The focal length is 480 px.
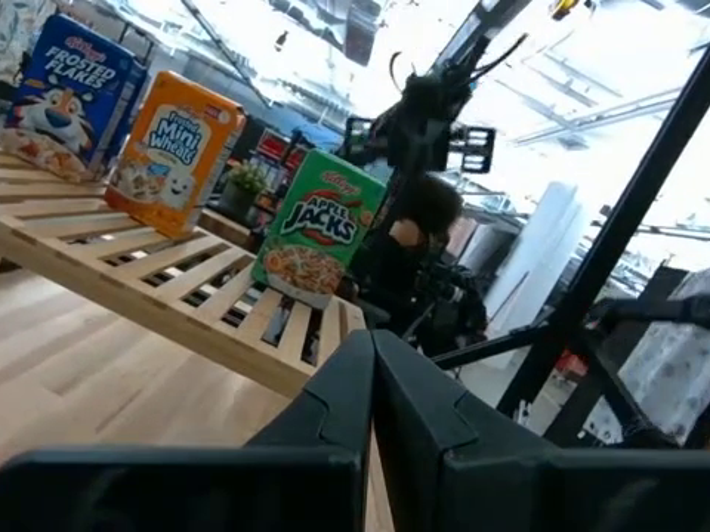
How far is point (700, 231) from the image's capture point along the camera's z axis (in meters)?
3.953

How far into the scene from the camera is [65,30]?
0.384 m

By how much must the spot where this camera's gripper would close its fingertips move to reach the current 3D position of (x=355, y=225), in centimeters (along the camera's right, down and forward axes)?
(-0.5, -5.5, 30.0)

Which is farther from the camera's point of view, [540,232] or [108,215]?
[540,232]

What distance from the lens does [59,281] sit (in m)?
0.259

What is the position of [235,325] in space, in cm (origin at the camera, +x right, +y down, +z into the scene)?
(-7.4, 3.7, 29.1)

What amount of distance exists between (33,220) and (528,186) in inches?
203.93

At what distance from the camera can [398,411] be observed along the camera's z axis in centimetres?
7.8

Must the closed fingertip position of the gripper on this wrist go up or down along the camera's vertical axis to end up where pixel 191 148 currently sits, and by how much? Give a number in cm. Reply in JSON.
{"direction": "up", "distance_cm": 11.8}

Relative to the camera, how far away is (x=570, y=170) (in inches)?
194.97

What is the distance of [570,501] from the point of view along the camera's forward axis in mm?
37

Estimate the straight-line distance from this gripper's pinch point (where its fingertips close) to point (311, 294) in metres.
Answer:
0.307

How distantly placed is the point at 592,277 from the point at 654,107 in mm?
3908

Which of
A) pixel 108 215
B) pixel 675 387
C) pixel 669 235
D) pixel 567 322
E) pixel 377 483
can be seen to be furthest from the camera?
pixel 669 235

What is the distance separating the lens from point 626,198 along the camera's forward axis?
726 millimetres

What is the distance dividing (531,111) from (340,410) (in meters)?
5.345

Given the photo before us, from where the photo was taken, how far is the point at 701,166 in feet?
12.374

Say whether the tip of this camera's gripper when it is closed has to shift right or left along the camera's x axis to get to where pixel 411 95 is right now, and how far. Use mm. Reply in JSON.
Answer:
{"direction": "right", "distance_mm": 66}

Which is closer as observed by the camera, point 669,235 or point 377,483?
point 377,483

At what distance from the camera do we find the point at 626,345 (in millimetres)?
3562

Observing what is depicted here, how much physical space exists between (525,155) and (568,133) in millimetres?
442

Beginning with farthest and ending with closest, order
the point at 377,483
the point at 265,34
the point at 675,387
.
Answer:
1. the point at 265,34
2. the point at 675,387
3. the point at 377,483

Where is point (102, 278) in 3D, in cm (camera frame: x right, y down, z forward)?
(-14.2, 0.7, 26.1)

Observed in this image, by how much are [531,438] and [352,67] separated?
5159 mm

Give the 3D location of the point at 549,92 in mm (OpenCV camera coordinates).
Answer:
(1802, -1618, 4539)

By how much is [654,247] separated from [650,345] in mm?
1293

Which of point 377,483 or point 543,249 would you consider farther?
point 543,249
